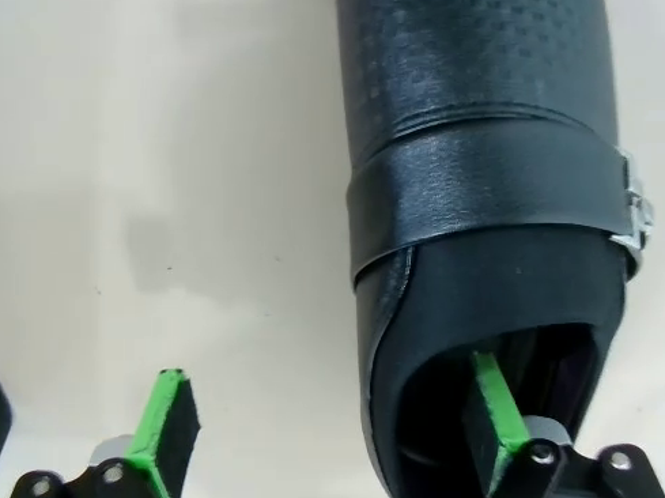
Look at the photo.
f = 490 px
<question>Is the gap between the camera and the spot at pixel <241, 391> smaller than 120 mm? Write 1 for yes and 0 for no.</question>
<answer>0</answer>
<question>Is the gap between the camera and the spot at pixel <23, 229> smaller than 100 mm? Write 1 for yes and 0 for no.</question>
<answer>0</answer>
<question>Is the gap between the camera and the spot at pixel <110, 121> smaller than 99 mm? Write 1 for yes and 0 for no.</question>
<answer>0</answer>
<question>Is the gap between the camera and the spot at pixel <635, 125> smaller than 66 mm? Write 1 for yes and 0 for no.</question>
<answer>0</answer>
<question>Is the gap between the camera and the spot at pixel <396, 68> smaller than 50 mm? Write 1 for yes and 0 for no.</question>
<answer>0</answer>
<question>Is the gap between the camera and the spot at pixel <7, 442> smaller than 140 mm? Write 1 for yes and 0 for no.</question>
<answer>0</answer>
